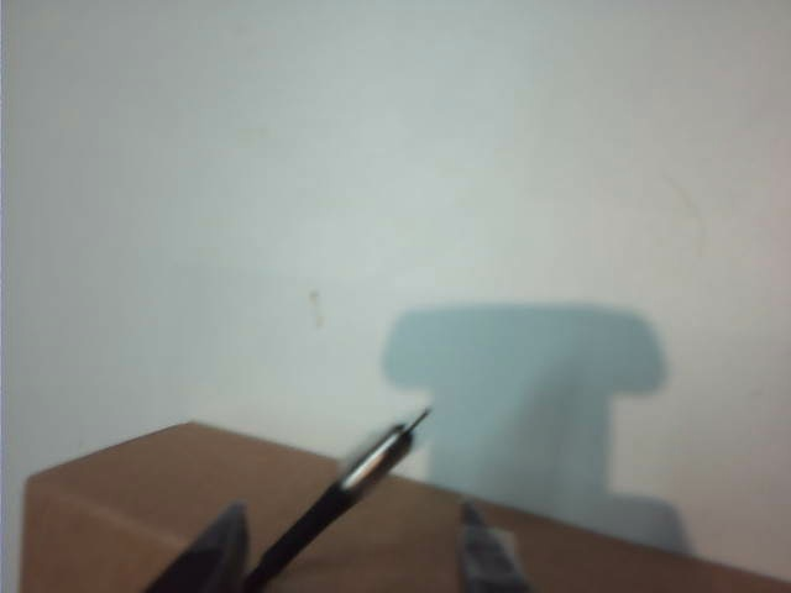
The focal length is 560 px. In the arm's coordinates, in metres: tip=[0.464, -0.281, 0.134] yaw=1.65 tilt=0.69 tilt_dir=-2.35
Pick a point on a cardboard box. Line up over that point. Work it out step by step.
Cardboard box: at (111, 513)
Spot straight below the gripper: (513, 424)
Gap right in the image ≈ -0.091 m
Gap up in the image ≈ -0.023 m
Image right, in the arm's axes = (cos(yaw), sin(yaw)) = (cos(1.65), sin(1.65)) = (-0.079, 0.997)
Image up, in the arm's axes = (-sin(yaw), cos(yaw)) = (-0.997, -0.079)
Move = gap right × image right + gap up × image up = -0.091 × (-0.079, 0.997) + (-0.023) × (-0.997, -0.079) = (0.030, -0.089) m
New position = tip + move = (0.464, -0.281) + (0.030, -0.089) = (0.494, -0.370) m
Length of the move = √(0.030² + (-0.089)²) = 0.094 m
Already lined up (within 0.02 m)? 0.094 ≥ 0.02, so no
